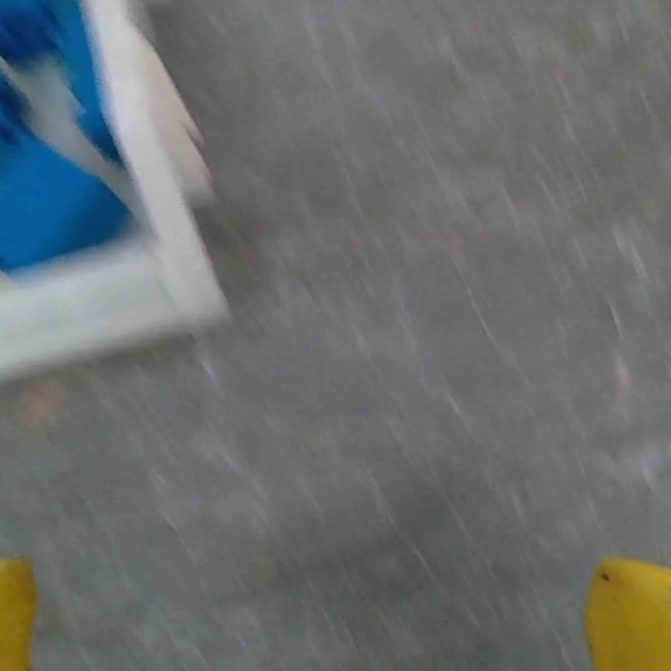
The lateral and vertical move bringing the gripper in line with the blue lego at column 49, row 211 is 0.084 m left and 0.013 m up.
Along the gripper's pointing direction, the blue lego at column 49, row 211 lies ahead of the fingertips by 0.145 m.
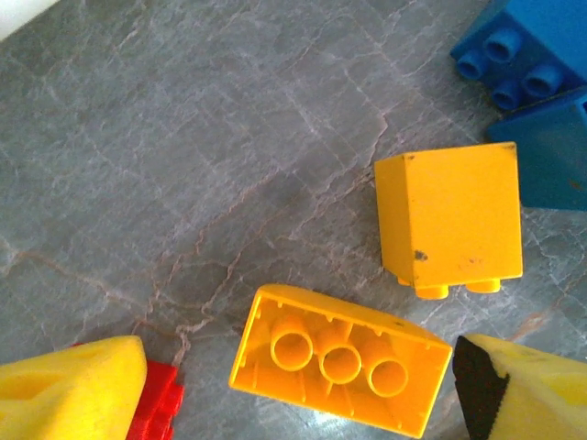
The lateral and vertical move bringing the gripper in line with the yellow-orange studded plastic brick at column 447, row 201 is 0.042 m right and 0.034 m up.
Along the gripper's pointing direction, the yellow-orange studded plastic brick at column 447, row 201 lies ahead of the fingertips by 0.023 m.
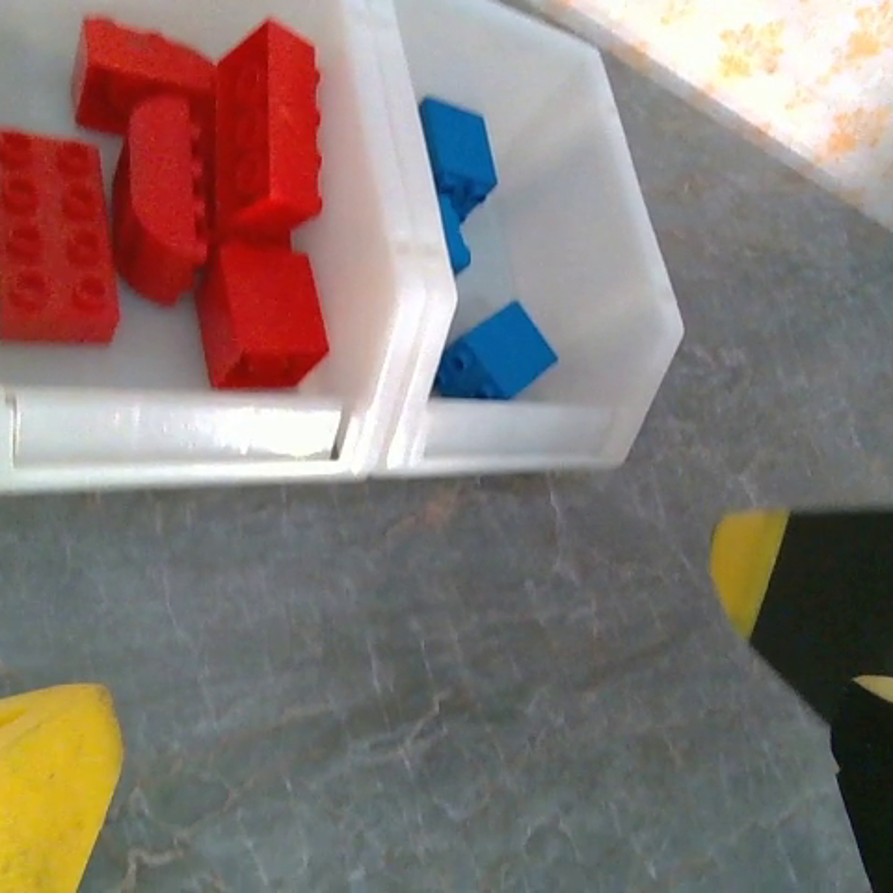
The lateral and vertical move bringing the gripper in line with the red lego at column 54, row 278 is 0.125 m left and 0.023 m up.
Along the gripper's pointing direction, the red lego at column 54, row 278 lies ahead of the fingertips by 0.146 m.
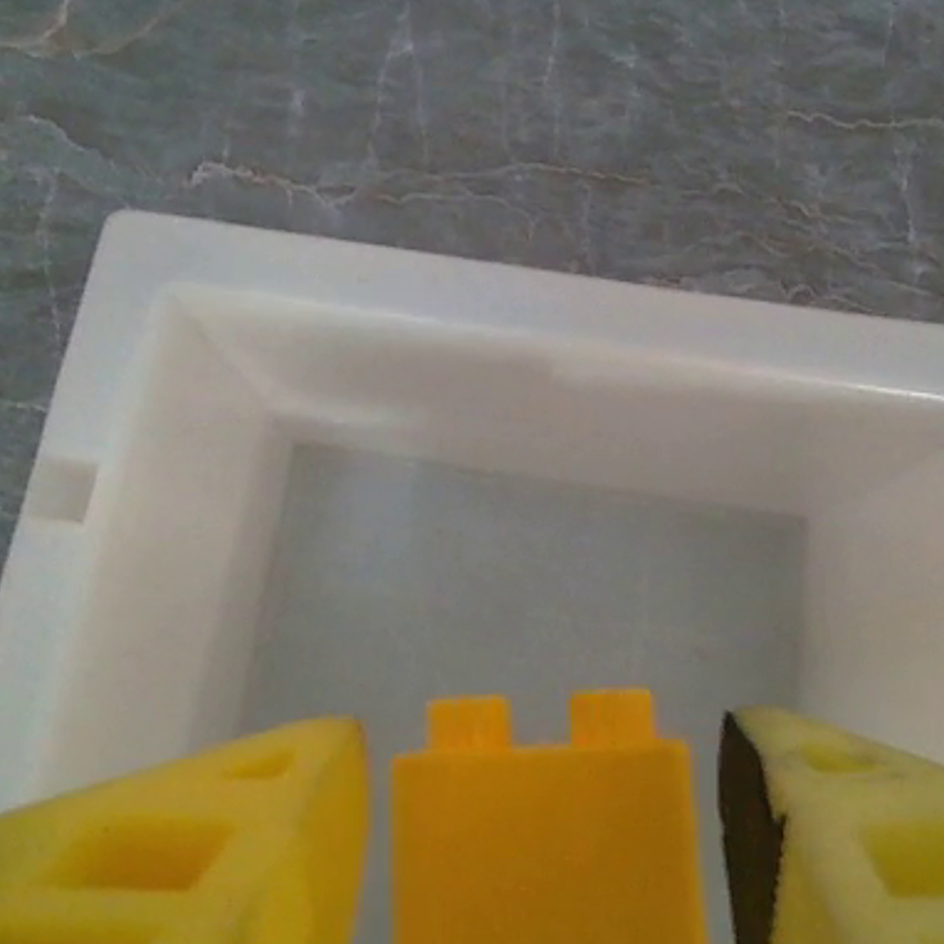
The lateral and vertical move bringing the gripper in line with the yellow-orange studded plastic brick at column 544, row 858 is 0.001 m right and 0.009 m down.
